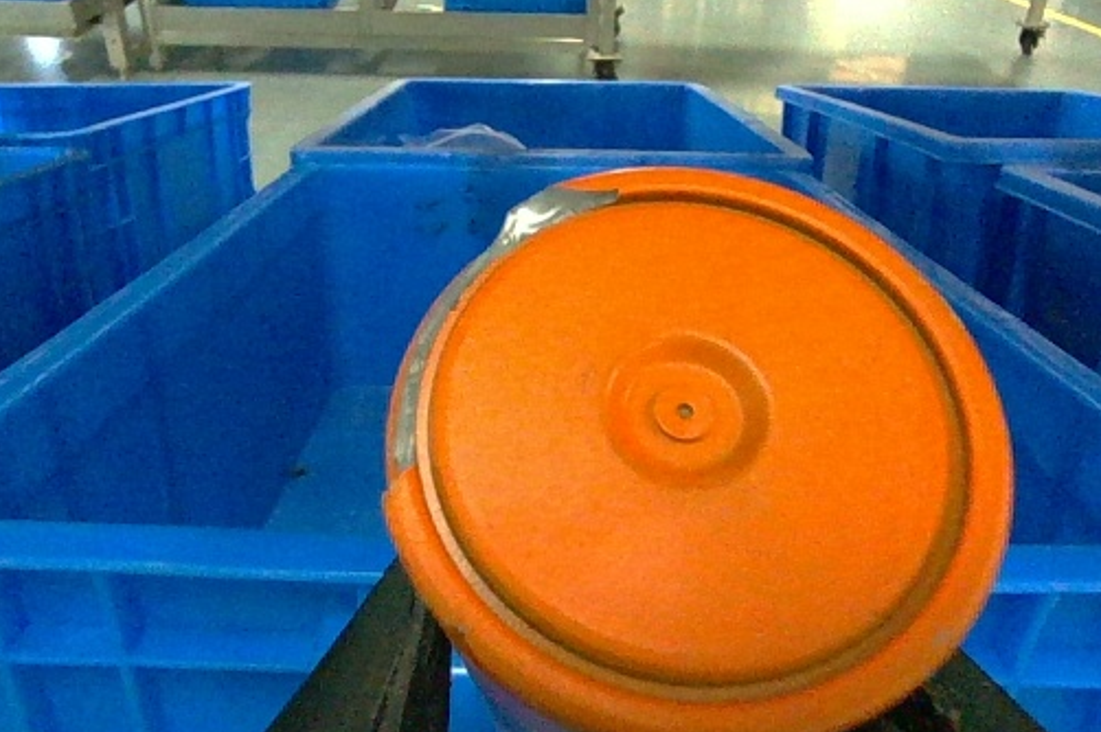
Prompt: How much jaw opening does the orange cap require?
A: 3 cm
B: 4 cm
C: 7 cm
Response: B: 4 cm

